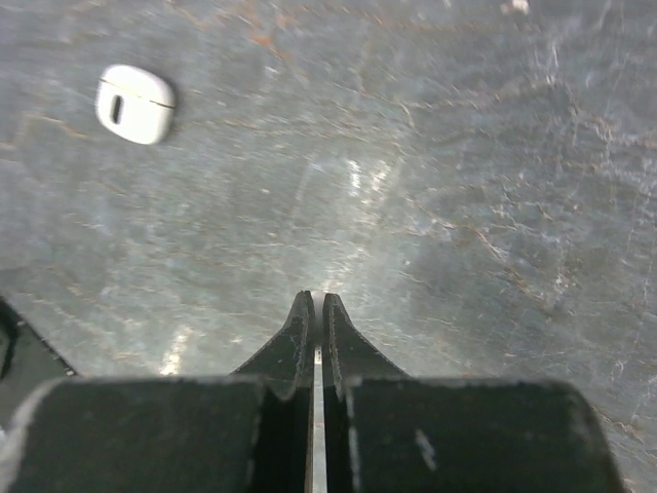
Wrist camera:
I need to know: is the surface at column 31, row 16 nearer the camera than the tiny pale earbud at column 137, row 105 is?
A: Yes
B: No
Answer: B: No
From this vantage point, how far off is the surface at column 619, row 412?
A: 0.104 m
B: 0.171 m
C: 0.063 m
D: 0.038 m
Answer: B: 0.171 m
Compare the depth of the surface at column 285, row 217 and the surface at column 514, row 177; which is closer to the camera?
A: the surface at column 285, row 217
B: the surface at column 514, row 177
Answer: B: the surface at column 514, row 177
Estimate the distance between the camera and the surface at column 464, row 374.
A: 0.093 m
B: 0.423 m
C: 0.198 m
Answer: C: 0.198 m
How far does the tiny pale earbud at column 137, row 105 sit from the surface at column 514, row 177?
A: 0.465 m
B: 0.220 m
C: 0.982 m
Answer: B: 0.220 m
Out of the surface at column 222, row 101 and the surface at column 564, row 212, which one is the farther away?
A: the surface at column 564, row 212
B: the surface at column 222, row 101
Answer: B: the surface at column 222, row 101
